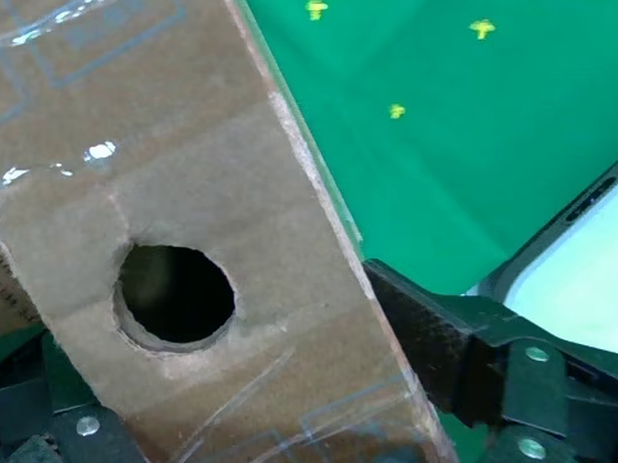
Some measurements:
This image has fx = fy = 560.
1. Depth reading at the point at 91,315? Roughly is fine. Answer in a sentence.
The photo places the point at 91,315 at a depth of 89 millimetres.
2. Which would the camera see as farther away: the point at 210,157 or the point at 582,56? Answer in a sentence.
Depth comparison of the point at 210,157 and the point at 582,56: the farther is the point at 582,56.
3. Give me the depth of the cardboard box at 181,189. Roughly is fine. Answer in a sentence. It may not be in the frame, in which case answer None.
The range from the camera to the cardboard box at 181,189 is 84 millimetres.
